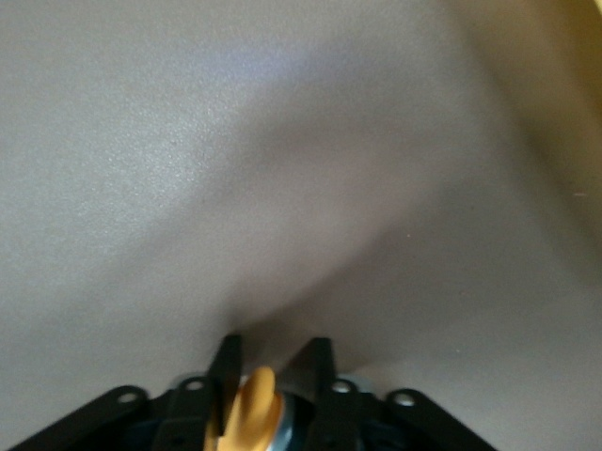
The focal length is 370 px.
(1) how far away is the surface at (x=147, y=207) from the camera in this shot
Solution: Maybe 142 millimeters.
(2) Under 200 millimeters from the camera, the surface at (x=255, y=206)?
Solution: Yes
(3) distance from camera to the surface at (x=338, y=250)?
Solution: About 145 millimeters from the camera.
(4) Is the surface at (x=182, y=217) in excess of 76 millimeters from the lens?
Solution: Yes
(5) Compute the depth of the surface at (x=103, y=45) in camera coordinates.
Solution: It's 128 millimeters away.
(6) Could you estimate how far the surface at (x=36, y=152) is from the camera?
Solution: 137 millimeters.
